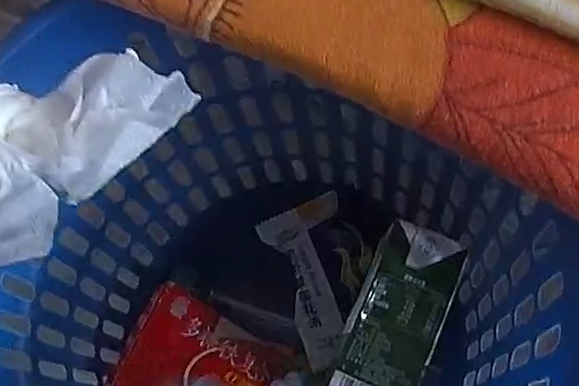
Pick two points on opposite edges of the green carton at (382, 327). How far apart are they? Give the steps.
Actual size ≈ 4.4 cm
Endpoints: (351, 315), (433, 347)
Apparent size = √((433 - 351)² + (347 - 315)²) = 88 px
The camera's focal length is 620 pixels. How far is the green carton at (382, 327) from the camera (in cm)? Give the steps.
Depth = focal length · actual size / apparent size = 620 · 4.4 / 88 = 31.0 cm
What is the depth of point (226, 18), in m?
0.14
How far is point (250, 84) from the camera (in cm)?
29.2
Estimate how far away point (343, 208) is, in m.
0.36
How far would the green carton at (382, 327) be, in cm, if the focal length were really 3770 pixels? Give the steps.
Depth = focal length · actual size / apparent size = 3770 · 4.4 / 88 = 188.5 cm
